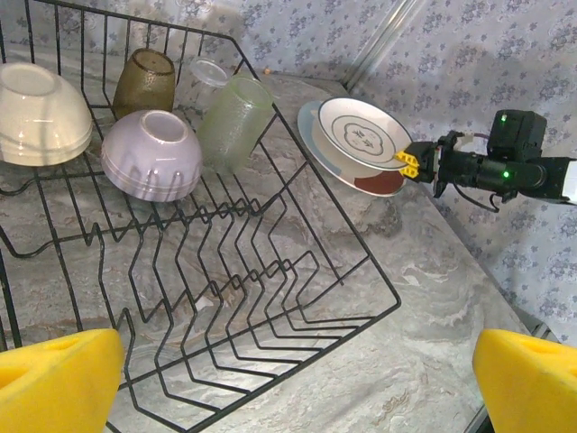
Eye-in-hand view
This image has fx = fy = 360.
- the cream bowl at (45, 119) lateral side relative to the gripper: Left.
- fingertip distance (the dish rack at (191, 268)): 34.0 centimeters.
- fingertips to the cream bowl at (45, 119) along approach axis: 27.6 centimeters.
- the lilac bowl at (151, 157) forward offset from the gripper tips along the tool axis: 29.2 centimeters.
- Up or down in image to aim the gripper at the cream bowl at (45, 119): Up.
- fingertip-to-lilac bowl at (151, 157) lateral offset: Left: 15.4 centimeters.
